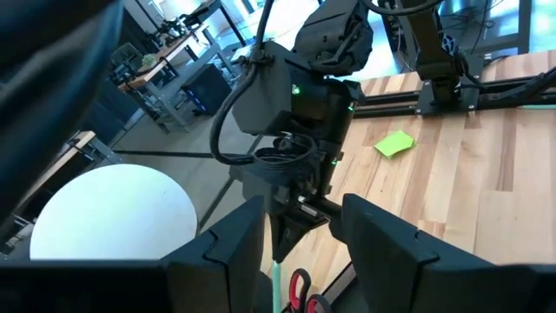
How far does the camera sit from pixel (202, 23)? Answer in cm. 368.6 cm
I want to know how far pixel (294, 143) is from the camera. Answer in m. 0.285 m
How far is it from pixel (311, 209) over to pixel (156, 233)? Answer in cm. 19.1 cm
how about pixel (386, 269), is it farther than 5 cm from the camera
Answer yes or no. Yes
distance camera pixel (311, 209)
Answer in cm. 29.3 cm
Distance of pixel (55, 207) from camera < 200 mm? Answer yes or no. No
